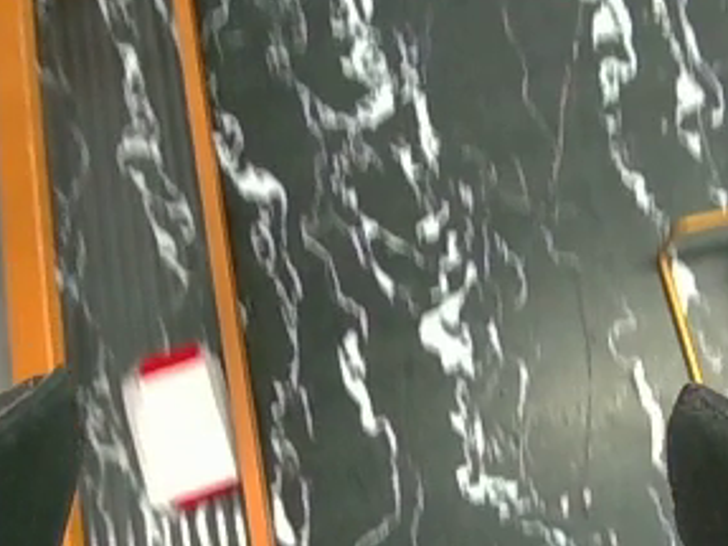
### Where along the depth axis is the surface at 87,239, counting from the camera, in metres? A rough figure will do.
0.58

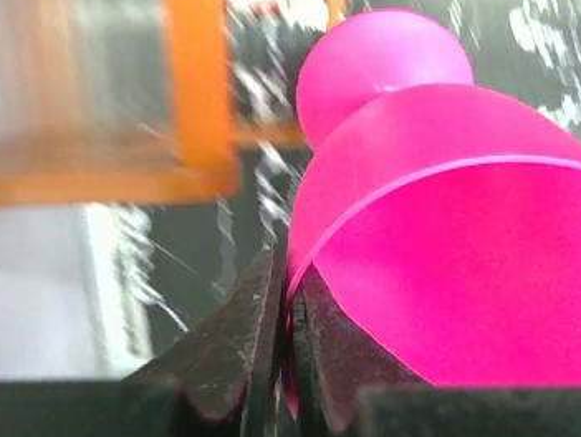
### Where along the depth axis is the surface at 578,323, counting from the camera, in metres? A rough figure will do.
0.15

